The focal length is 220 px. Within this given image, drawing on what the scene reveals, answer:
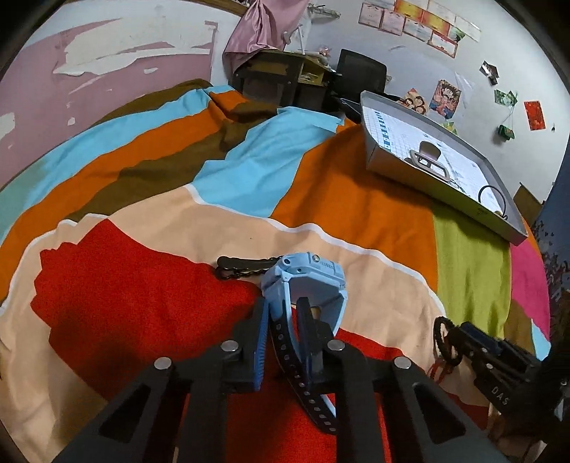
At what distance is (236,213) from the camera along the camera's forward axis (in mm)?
206

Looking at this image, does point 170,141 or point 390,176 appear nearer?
point 390,176

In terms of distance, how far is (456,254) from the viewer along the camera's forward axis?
20.9 cm

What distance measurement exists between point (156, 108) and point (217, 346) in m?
0.779

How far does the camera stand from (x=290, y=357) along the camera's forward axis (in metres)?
0.098

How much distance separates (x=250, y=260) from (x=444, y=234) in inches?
9.12

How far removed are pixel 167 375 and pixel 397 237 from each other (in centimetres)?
21.8

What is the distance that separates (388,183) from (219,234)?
202 millimetres

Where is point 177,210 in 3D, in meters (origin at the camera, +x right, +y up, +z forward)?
(-0.099, 0.036, 0.190)

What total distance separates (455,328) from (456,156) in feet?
1.197

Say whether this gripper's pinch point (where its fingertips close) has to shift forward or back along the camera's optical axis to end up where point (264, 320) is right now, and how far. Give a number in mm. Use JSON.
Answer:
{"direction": "back", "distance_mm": 32}

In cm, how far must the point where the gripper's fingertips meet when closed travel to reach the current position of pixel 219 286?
4.3

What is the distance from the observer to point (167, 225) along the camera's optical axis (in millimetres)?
176

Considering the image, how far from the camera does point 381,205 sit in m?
0.220

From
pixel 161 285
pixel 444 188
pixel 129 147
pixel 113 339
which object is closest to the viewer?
pixel 113 339

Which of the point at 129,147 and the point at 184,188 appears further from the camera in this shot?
the point at 129,147

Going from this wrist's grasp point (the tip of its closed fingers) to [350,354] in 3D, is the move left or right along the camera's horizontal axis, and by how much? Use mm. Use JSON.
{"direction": "right", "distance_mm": 25}

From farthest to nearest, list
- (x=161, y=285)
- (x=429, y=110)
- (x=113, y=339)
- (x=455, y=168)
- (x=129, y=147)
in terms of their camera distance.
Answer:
1. (x=429, y=110)
2. (x=129, y=147)
3. (x=455, y=168)
4. (x=161, y=285)
5. (x=113, y=339)

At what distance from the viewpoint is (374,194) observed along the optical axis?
227 mm

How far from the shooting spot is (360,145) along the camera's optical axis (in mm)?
277

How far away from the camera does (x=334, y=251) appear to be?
0.181 m

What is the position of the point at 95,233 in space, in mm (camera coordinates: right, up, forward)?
(-154, 12, 133)

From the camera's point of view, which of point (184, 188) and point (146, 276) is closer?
point (146, 276)

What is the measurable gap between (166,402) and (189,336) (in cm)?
6.6

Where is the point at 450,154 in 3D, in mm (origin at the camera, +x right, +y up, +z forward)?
(337, 189, 311)

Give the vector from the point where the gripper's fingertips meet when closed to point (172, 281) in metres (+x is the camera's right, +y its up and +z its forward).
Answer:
(-0.075, 0.012, 0.006)

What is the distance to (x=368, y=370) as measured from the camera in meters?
0.062
